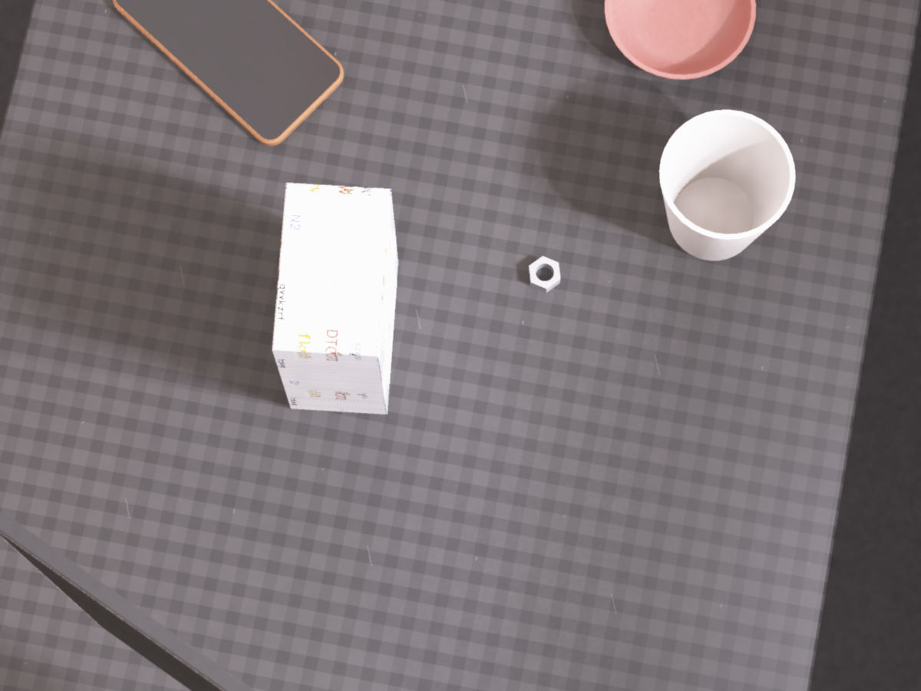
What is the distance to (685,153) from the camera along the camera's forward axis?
1.584m

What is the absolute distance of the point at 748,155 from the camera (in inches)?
62.68

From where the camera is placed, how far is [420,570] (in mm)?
1578

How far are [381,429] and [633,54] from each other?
0.302 m

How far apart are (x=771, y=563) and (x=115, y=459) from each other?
0.428 metres

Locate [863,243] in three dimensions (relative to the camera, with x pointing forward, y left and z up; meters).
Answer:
(1.629, -0.266, 0.067)

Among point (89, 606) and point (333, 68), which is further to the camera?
point (333, 68)

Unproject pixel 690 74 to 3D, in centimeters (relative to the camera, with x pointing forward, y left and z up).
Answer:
(162.7, -15.2, 17.9)

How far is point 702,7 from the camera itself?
1665 mm

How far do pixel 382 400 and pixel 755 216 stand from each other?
0.278 meters

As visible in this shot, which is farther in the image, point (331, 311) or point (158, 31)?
point (158, 31)

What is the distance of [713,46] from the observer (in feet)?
5.434

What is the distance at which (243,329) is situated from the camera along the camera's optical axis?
161.6 centimetres

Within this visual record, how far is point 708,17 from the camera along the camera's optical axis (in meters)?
1.663

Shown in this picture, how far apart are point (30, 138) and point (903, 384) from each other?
3.029 ft

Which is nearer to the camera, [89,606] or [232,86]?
[89,606]

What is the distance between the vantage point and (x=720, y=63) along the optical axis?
163.6 centimetres
